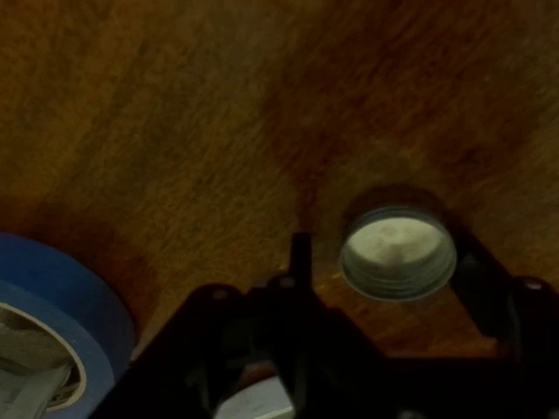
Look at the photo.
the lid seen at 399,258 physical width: 0.044 m
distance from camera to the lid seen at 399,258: 0.170 m
